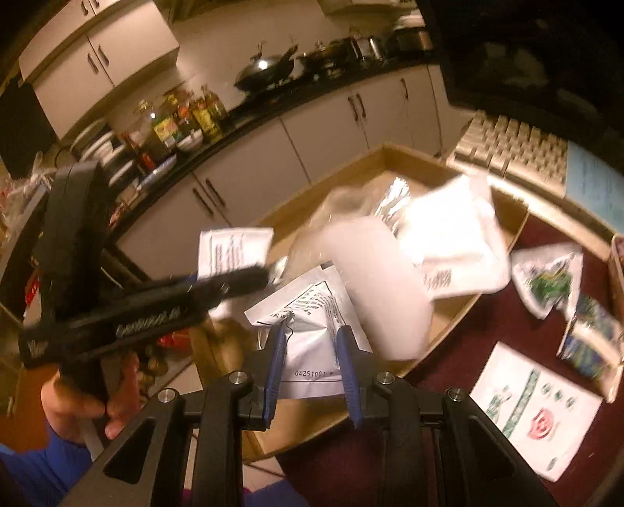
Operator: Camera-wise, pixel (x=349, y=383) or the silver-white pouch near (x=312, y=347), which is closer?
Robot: pixel (x=349, y=383)
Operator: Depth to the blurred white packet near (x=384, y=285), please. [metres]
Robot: 0.136
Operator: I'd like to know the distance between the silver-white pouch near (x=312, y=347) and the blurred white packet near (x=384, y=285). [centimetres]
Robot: 5.6
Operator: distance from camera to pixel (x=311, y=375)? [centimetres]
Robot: 11.4
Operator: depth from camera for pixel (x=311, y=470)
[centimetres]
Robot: 11.5
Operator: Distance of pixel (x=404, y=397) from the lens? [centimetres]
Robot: 6.5
